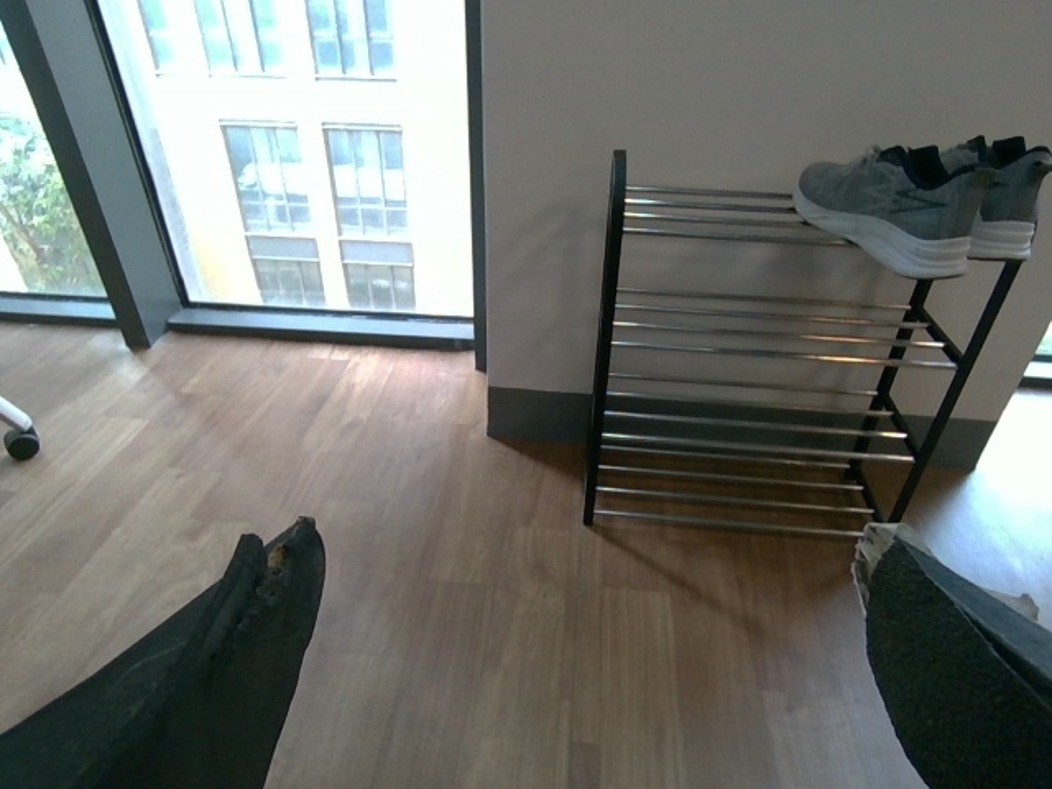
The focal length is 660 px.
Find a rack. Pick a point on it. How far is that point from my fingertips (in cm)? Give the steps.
Where the fingertips would meet: pixel (582, 540), depth ≈ 10.2 cm
Rack: pixel (758, 475), depth ≈ 109.8 cm
Ahead = object depth - fingertip depth = 109.8 - 10.2 = 99.6 cm
Right of the fingertips ≈ 38.3 cm
Down from the fingertips ≈ 10.2 cm
Distance = √(ahead² + right² + down²) = √(99.6² + 38.3² + 10.2²) = 107.2 cm
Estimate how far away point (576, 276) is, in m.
1.003
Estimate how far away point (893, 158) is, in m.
0.642
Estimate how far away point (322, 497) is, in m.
1.058
